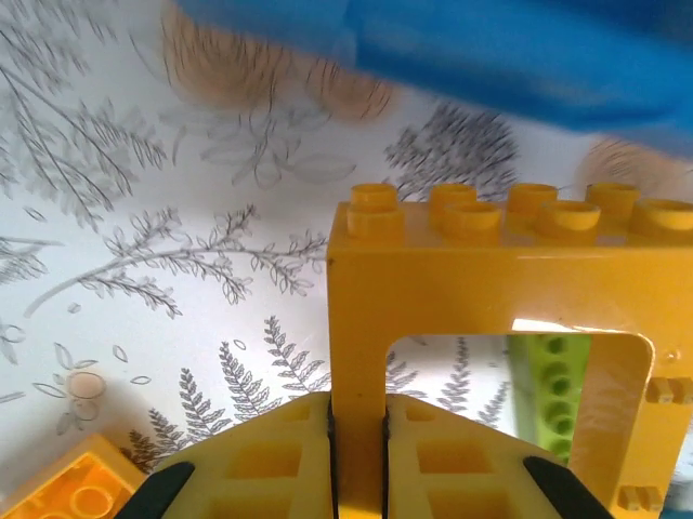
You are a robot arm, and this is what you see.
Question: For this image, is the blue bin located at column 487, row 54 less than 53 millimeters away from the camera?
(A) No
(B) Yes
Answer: A

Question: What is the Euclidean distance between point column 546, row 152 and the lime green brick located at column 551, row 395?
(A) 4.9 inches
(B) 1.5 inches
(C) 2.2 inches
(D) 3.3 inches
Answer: D

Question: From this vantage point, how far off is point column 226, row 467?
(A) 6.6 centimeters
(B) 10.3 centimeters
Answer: A

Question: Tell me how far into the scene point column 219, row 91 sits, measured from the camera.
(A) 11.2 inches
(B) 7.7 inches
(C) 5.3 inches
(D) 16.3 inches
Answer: C

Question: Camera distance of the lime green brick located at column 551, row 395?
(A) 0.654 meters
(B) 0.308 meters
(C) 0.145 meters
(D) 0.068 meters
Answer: C

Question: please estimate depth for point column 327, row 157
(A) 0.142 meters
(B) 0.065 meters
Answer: A

